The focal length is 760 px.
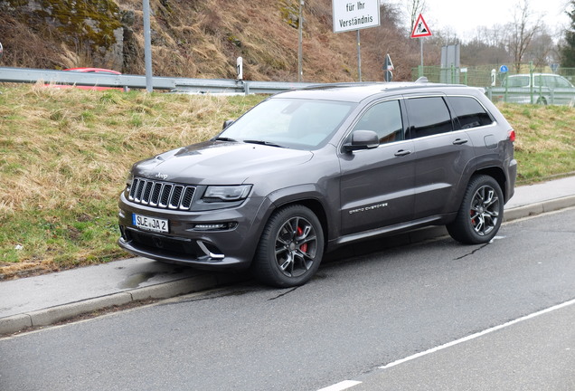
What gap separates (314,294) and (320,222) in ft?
2.64

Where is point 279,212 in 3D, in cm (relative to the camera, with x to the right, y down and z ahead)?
(-7, 15, 693)

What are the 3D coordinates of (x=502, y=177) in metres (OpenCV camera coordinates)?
(2.61, -0.21, 9.23)

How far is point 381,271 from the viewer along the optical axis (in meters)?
7.89

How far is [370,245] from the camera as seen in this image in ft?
29.5

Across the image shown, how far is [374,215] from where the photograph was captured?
7723 millimetres

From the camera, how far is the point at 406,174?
26.3 ft

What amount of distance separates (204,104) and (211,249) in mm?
7960

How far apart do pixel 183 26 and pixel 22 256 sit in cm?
2416

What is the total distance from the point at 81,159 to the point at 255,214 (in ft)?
14.9

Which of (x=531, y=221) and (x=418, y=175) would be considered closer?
(x=418, y=175)

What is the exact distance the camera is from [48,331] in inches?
237

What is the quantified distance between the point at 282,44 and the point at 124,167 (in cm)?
2714

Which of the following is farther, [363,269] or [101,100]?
[101,100]

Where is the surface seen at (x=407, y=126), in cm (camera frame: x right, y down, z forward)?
(130, -75, 821)

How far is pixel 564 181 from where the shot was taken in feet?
45.2

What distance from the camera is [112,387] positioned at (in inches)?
188

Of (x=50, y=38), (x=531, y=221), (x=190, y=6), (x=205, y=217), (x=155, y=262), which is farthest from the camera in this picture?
(x=190, y=6)

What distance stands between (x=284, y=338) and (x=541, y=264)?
360cm

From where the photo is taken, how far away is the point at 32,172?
9641 millimetres

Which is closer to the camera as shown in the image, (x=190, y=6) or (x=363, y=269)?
(x=363, y=269)

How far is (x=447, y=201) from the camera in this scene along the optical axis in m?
8.48

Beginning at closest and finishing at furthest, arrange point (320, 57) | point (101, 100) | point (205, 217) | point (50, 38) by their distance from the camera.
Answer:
point (205, 217)
point (101, 100)
point (50, 38)
point (320, 57)
